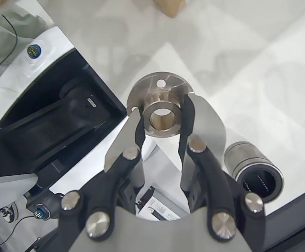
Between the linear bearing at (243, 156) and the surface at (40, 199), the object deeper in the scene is the surface at (40, 199).
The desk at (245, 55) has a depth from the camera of 20.5cm.
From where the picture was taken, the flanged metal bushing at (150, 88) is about 12.6cm away.
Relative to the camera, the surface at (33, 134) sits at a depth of 58.6cm.
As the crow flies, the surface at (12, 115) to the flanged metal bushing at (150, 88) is 71.8cm.
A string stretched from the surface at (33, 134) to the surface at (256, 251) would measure 68.8cm.
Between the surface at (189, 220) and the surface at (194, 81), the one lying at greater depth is the surface at (194, 81).
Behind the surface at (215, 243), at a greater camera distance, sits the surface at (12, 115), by 57.3cm.
